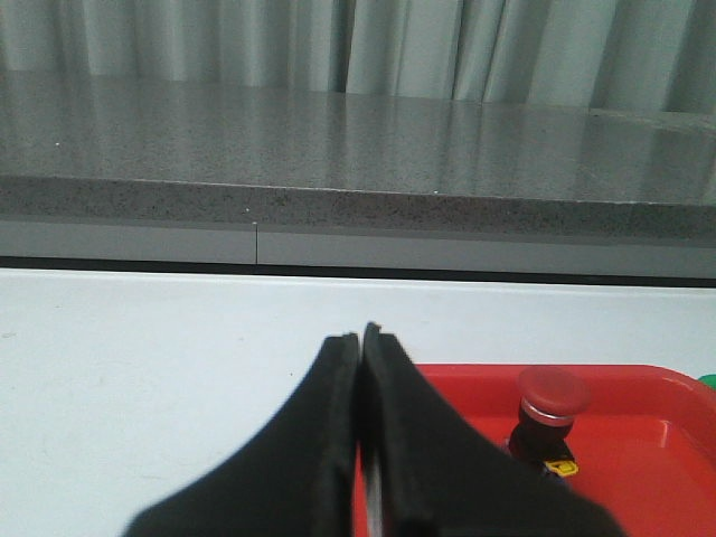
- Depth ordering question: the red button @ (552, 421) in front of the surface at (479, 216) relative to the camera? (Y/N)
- Y.
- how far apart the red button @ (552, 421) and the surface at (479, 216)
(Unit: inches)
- That's roughly 11.3 in.
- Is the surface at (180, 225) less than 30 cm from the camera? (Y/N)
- N.
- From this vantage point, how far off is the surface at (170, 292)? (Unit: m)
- About 0.525 m.
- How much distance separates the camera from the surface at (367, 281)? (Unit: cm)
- I'd say 57.4 cm.
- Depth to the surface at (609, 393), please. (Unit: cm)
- The depth is 39.7 cm.
